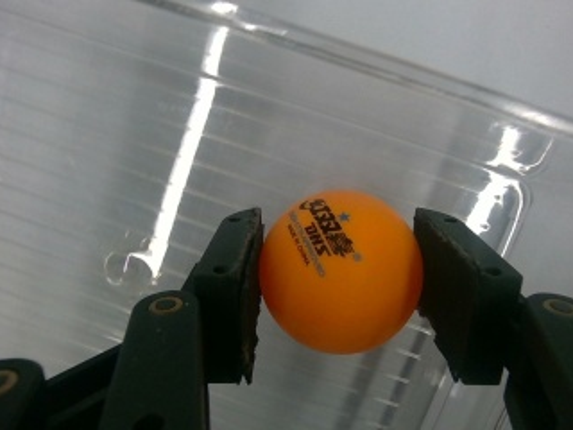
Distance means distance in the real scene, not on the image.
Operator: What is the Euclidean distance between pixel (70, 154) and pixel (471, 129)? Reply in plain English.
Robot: The distance separating pixel (70, 154) and pixel (471, 129) is roughly 14.6 cm.
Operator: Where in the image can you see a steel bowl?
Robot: I'd need a view that shows the steel bowl, and this one doesn't.
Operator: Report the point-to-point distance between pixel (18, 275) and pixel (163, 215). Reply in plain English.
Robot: The straight-line distance between pixel (18, 275) and pixel (163, 215) is 6.8 cm.
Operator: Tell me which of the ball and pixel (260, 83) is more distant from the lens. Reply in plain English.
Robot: For the ball versus pixel (260, 83), the deeper object is pixel (260, 83).
